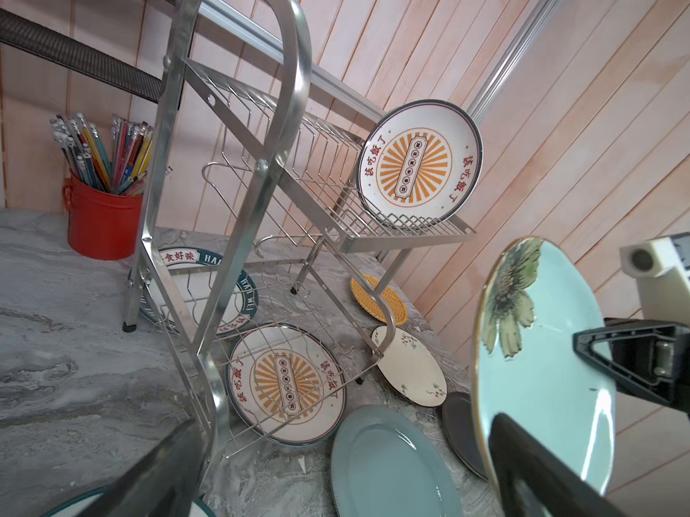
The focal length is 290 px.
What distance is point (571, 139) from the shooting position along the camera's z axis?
2.331 feet

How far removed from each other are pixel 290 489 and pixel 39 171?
1.929 ft

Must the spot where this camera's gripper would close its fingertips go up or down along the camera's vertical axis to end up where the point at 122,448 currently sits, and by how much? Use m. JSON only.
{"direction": "down", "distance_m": 0.136}

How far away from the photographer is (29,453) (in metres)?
0.267

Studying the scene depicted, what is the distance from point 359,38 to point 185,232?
20.43 inches

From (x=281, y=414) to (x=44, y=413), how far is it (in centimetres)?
25.7

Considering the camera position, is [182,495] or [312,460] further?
[312,460]

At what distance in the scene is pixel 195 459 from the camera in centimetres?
8.6

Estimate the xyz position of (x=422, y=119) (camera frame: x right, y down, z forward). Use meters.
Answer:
(0.115, -0.190, 0.433)

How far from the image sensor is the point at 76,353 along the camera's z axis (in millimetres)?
347

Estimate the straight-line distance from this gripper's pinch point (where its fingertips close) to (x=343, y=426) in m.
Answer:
0.386

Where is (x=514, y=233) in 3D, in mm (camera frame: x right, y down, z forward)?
(457, -62, 783)

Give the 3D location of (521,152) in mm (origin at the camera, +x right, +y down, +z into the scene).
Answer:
(474, -266, 786)

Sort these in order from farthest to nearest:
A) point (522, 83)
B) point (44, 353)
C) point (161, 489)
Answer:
point (522, 83), point (44, 353), point (161, 489)

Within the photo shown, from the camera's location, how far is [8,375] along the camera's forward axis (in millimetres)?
302

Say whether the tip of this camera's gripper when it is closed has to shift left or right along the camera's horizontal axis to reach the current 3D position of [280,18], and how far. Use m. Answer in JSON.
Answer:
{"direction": "left", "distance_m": 0.036}

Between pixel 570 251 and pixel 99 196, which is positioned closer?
pixel 99 196

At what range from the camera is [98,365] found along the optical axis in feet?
1.144

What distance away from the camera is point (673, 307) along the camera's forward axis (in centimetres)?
26.2

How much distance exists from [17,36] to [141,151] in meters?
0.161

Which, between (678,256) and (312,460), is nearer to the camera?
(678,256)

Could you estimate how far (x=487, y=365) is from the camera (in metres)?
0.182

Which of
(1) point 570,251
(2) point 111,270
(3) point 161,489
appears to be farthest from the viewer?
(1) point 570,251

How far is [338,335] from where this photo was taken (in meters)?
0.611

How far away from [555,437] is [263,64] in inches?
25.52

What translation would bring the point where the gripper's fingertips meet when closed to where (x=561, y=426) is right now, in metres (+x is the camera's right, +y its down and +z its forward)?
(0.173, 0.072, 0.134)

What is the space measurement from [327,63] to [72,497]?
2.313 feet
